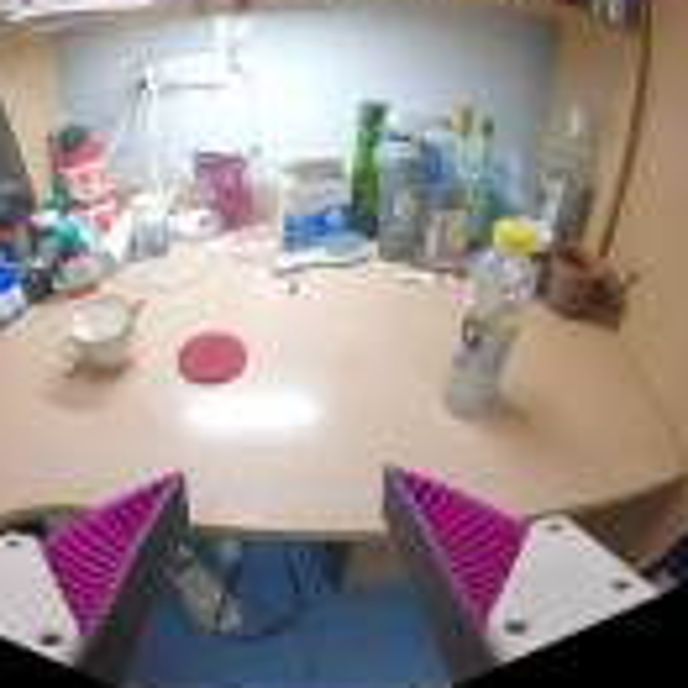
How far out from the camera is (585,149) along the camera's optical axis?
66.4 centimetres

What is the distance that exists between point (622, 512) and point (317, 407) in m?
0.550

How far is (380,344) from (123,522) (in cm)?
53.8

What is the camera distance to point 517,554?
9.4cm

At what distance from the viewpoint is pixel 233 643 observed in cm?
88.7

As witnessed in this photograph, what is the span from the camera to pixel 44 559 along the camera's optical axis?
3.16 inches

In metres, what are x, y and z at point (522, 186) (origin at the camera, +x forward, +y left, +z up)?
(0.767, -0.337, 0.279)

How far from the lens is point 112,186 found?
783 millimetres

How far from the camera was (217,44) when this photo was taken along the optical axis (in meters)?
0.739

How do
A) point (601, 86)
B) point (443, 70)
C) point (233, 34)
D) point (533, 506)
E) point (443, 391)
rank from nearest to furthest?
point (533, 506) < point (443, 391) < point (601, 86) < point (233, 34) < point (443, 70)

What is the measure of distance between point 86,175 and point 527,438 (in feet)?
2.756

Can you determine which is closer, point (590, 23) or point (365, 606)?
point (590, 23)

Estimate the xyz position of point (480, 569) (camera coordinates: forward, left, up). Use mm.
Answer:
(94, -33, -53)

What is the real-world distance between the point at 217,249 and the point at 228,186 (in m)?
0.119

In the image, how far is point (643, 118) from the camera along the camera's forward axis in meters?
0.535

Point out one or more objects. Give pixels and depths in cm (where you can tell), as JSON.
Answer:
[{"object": "small cup", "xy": [102, 328]}, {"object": "wooden desk", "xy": [301, 422], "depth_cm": 51.9}, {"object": "red coaster", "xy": [212, 359], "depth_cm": 58.1}]

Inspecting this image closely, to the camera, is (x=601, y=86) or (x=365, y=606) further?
(x=365, y=606)

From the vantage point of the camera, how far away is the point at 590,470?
476mm
